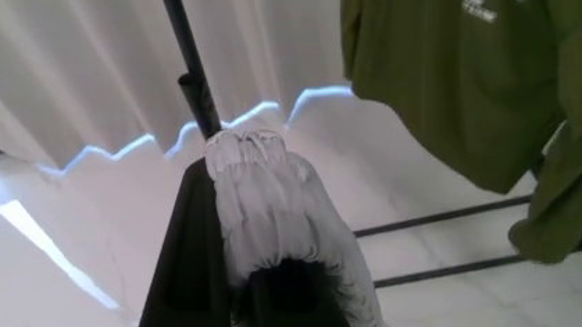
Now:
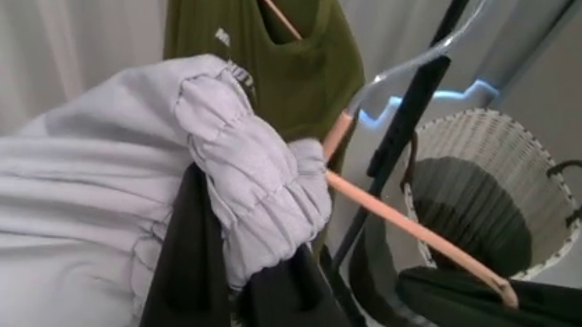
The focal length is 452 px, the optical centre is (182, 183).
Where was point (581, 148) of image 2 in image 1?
out of view
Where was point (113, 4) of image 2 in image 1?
out of view
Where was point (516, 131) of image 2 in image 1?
out of view
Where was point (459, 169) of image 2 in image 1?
out of view
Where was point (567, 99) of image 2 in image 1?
out of view
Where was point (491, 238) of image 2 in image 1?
out of view
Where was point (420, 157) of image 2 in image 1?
out of view
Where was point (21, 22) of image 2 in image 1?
out of view
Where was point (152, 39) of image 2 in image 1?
out of view
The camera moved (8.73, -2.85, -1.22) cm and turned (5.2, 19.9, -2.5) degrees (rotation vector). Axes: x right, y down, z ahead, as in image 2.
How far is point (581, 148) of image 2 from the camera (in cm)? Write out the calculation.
In image 1: out of view, so can't triangulate
Depth by eye: about 144.1 cm
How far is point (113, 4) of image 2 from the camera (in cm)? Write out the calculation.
In image 1: out of view, so can't triangulate
Depth by eye: about 115.9 cm
